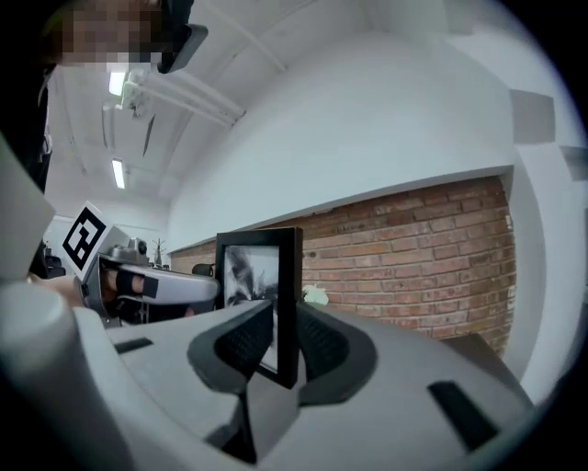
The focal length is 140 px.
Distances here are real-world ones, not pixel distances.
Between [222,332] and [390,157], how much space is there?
704 millimetres

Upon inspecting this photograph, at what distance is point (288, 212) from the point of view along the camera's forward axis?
740mm

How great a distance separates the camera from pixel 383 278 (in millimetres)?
547

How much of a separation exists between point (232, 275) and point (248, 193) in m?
0.952

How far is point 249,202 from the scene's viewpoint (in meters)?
0.966

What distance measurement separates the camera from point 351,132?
0.556 meters

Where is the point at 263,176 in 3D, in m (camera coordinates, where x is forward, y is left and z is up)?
(0.902, 0.161, 0.402)

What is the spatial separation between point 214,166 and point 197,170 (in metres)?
0.743

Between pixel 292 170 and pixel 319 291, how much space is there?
65.5cm

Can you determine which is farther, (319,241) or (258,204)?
(258,204)

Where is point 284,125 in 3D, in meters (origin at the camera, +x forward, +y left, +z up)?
(0.838, 0.017, 0.775)

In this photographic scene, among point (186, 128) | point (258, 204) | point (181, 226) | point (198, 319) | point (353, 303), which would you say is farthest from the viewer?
point (181, 226)

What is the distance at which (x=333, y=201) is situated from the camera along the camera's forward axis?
59.7cm

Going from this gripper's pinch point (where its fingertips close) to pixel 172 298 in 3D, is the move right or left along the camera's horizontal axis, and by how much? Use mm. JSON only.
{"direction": "left", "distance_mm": 103}

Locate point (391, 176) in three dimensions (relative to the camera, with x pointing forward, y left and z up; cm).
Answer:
(44.9, -41.3, 23.2)

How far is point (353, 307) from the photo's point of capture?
0.608 m

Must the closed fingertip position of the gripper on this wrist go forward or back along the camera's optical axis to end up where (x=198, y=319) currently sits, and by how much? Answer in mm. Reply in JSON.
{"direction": "back", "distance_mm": 42}

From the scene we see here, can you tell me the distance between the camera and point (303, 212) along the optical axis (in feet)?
2.423

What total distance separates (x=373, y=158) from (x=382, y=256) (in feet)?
1.421

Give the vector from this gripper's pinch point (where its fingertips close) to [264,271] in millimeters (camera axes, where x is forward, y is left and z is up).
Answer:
(8, 12, 22)

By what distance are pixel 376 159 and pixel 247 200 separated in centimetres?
83.0

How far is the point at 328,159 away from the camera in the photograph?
0.623 metres

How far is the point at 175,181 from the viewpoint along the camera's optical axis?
2740mm

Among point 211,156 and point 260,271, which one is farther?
point 211,156

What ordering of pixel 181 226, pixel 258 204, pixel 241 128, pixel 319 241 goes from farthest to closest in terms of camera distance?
pixel 181 226, pixel 241 128, pixel 258 204, pixel 319 241

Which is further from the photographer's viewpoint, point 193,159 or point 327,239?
point 193,159

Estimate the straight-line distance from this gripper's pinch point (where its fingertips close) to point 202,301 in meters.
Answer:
0.081
